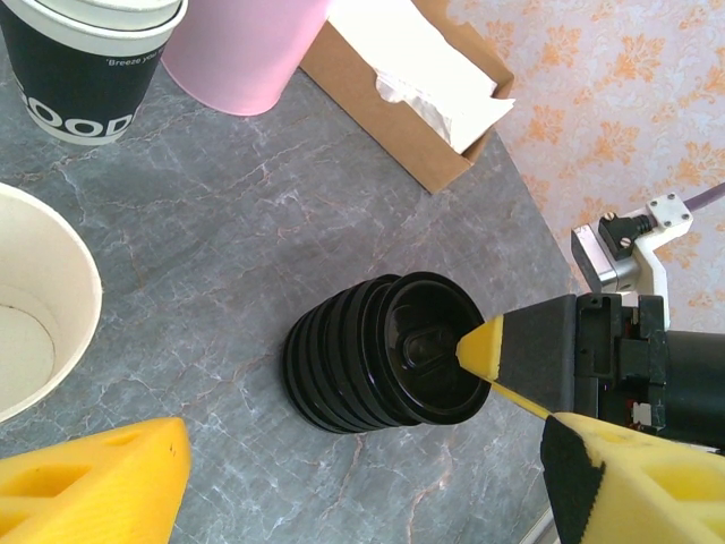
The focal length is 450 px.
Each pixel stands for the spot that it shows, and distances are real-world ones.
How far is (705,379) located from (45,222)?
0.283 meters

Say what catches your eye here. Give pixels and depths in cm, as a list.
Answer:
- white-lined paper cup (28, 306): 22.8 cm

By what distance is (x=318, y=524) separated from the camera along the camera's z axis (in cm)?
28.2

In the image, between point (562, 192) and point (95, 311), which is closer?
point (95, 311)

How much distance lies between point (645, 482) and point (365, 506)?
27.5 cm

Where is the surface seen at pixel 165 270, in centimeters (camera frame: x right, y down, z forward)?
(-12.4, -0.2, 28.8)

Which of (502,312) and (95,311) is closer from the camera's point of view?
(95,311)

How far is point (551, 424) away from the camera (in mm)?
88

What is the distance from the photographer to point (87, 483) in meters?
0.066

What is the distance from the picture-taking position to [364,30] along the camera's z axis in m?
0.456

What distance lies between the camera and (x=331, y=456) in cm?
30.3

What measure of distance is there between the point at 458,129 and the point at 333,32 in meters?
0.138

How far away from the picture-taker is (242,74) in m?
0.327

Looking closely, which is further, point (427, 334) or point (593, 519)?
point (427, 334)

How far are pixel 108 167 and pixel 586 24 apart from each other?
0.558 metres

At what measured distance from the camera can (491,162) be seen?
553 mm

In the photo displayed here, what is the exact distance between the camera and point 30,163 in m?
0.267

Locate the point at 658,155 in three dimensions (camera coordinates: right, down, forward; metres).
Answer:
(0.352, -0.137, 0.515)
